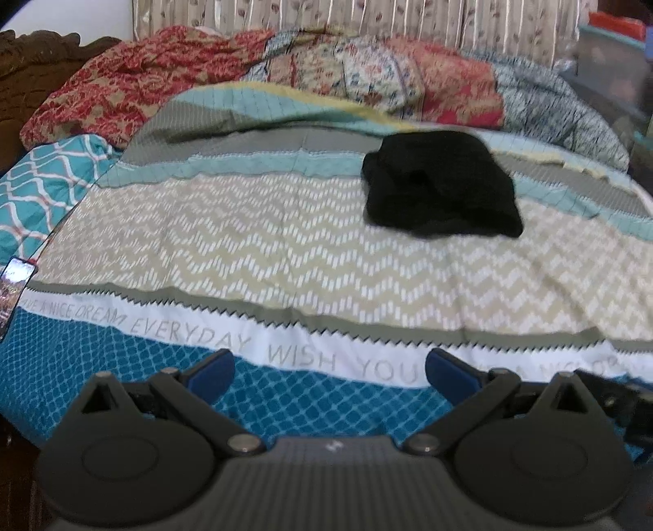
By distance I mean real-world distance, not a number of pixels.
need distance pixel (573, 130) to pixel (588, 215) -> 43 cm
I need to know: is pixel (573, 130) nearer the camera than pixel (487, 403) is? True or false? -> False
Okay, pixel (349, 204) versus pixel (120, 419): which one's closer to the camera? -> Pixel (120, 419)
